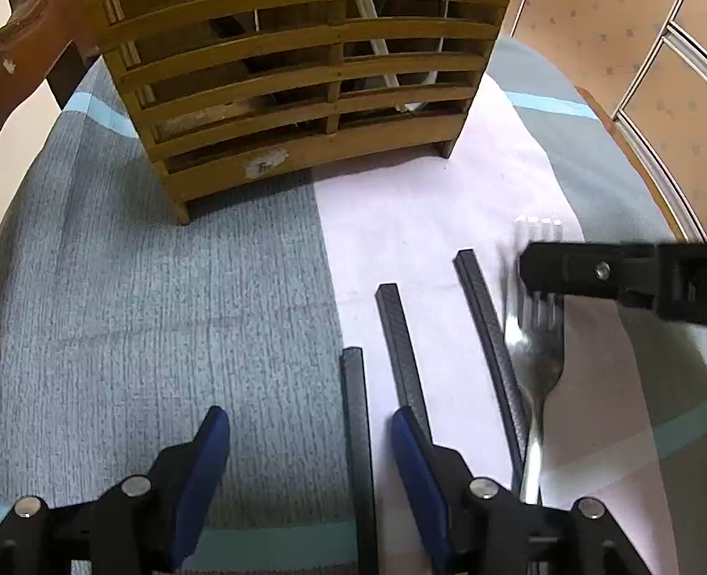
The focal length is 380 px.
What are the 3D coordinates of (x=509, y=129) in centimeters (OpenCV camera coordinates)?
(8.9, -8.9, 19.0)

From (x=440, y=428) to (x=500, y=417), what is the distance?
0.078 ft

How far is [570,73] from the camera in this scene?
25.78 inches

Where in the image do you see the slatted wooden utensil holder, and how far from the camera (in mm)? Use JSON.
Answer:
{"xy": [302, 65], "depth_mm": 120}

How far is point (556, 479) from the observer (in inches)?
4.24

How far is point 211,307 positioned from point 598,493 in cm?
16.2

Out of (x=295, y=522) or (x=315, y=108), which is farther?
(x=315, y=108)

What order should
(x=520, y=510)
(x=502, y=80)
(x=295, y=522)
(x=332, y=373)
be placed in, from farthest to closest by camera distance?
(x=502, y=80) → (x=332, y=373) → (x=295, y=522) → (x=520, y=510)

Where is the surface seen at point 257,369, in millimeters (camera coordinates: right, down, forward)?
(-33, 28, 126)

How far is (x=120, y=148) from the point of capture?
0.16 m

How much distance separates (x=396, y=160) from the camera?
17.1cm

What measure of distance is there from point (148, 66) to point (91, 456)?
5.21 inches

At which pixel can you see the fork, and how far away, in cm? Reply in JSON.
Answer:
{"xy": [539, 351], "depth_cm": 12.9}

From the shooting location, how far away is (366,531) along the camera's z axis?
0.337ft

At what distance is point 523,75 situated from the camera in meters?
0.22

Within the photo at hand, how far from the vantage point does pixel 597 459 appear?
11.1 centimetres

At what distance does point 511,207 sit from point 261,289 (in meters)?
0.12

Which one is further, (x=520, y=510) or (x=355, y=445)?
(x=355, y=445)

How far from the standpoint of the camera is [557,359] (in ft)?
0.42
